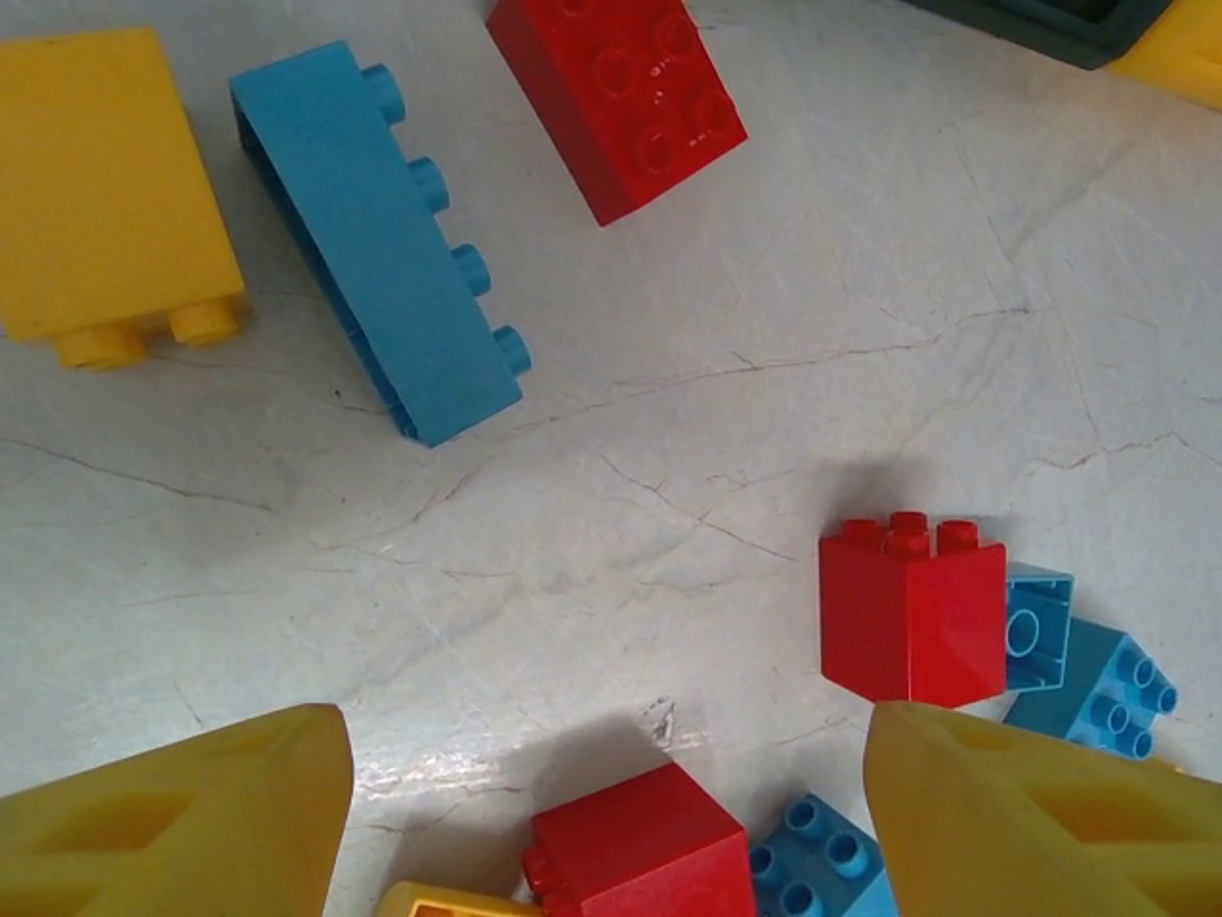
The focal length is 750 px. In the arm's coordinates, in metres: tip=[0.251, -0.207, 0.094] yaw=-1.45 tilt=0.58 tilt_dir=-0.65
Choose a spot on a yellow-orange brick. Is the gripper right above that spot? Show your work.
Yellow-orange brick: pixel (105, 193)
Spot straight below the gripper: (456, 610)
Error right in the picture ≈ -0.058 m
Error up in the picture ≈ 0.072 m
Picture right, in the arm's axes = (cos(yaw), sin(yaw)) = (cos(-1.45), sin(-1.45)) = (0.121, -0.993)
Picture up, in the arm's axes = (-sin(yaw), cos(yaw)) = (0.993, 0.121)
Move = error right × picture right + error up × picture up = -0.058 × (0.121, -0.993) + 0.072 × (0.993, 0.121) = (0.064, 0.066) m
New position = tip + move = (0.251, -0.207) + (0.064, 0.066) = (0.315, -0.141) m
Length of the move = √(0.064² + 0.066²) = 0.092 m
Lined up (within 0.02 m)? 0.092 ≥ 0.02, so no
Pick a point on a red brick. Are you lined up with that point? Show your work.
Red brick: pixel (617, 100)
Spot straight below the gripper: (456, 610)
Error right in the picture ≈ 0.027 m
Error up in the picture ≈ 0.103 m
Picture right, in the arm's axes = (cos(yaw), sin(yaw)) = (cos(-1.45), sin(-1.45)) = (0.121, -0.993)
Picture up, in the arm's axes = (-sin(yaw), cos(yaw)) = (0.993, 0.121)
Move = error right × picture right + error up × picture up = 0.027 × (0.121, -0.993) + 0.103 × (0.993, 0.121) = (0.106, -0.014) m
New position = tip + move = (0.251, -0.207) + (0.106, -0.014) = (0.357, -0.221) m
Length of the move = √(0.106² + (-0.014)²) = 0.107 m
Lined up (within 0.02 m)? 0.107 ≥ 0.02, so no
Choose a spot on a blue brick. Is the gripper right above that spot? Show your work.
Blue brick: pixel (379, 239)
Spot straight below the gripper: (456, 610)
Error right in the picture ≈ -0.020 m
Error up in the picture ≈ 0.069 m
Picture right, in the arm's axes = (cos(yaw), sin(yaw)) = (cos(-1.45), sin(-1.45)) = (0.121, -0.993)
Picture up, in the arm's axes = (-sin(yaw), cos(yaw)) = (0.993, 0.121)
Move = error right × picture right + error up × picture up = -0.020 × (0.121, -0.993) + 0.069 × (0.993, 0.121) = (0.066, 0.028) m
New position = tip + move = (0.251, -0.207) + (0.066, 0.028) = (0.317, -0.179) m
Length of the move = √(0.066² + 0.028²) = 0.072 m
Lined up (within 0.02 m)? 0.072 ≥ 0.02, so no
